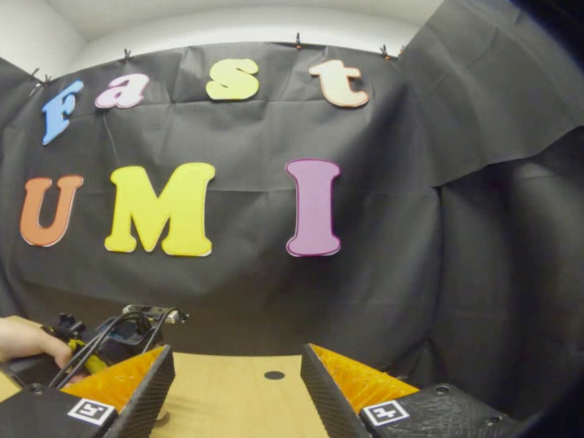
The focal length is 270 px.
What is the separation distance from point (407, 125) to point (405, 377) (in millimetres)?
967

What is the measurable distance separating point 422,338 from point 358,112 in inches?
33.55

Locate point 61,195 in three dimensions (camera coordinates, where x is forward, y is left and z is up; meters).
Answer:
(0.681, 0.832, 0.117)

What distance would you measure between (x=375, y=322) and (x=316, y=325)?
18.4 centimetres

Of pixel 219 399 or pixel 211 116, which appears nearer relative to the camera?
pixel 219 399

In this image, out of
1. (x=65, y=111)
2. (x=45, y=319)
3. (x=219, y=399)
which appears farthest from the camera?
(x=65, y=111)

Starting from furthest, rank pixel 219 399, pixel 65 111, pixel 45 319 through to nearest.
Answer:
pixel 65 111, pixel 45 319, pixel 219 399

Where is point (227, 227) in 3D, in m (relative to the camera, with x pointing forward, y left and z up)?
(0.709, 0.179, -0.028)

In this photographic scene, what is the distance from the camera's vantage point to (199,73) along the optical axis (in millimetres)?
847

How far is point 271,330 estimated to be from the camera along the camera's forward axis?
0.700m

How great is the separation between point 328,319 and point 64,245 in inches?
35.98

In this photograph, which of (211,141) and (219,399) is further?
(211,141)

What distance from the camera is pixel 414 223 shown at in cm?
73.7

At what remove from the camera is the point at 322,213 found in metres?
0.711

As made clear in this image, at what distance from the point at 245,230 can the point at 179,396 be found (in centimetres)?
51.9

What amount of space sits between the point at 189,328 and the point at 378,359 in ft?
1.989

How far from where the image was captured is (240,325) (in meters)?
0.687

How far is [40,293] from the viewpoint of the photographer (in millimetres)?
571

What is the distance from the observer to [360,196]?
746 millimetres

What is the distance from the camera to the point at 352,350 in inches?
27.62

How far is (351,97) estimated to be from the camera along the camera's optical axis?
0.828m

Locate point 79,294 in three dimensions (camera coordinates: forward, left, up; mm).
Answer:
(605, 675, -274)

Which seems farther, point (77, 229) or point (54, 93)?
point (54, 93)
